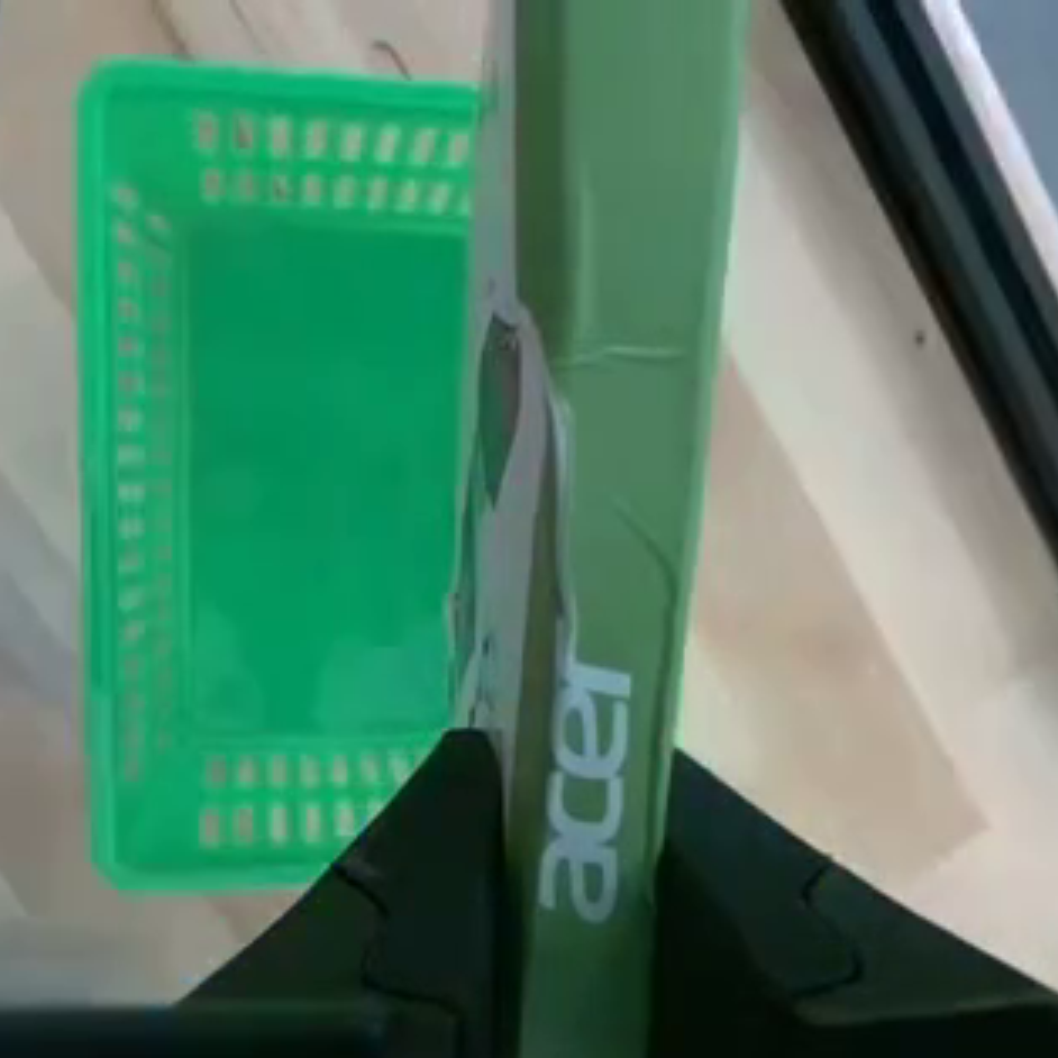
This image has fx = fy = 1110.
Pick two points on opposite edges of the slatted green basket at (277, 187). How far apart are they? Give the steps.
Actual size ≈ 14.8 cm
Edges: (248, 886), (279, 72)
Size in pixels = √((279 - 248)² + (886 - 72)²) = 815 px
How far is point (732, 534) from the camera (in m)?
0.280
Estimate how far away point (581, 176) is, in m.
0.066
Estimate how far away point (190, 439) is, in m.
0.253
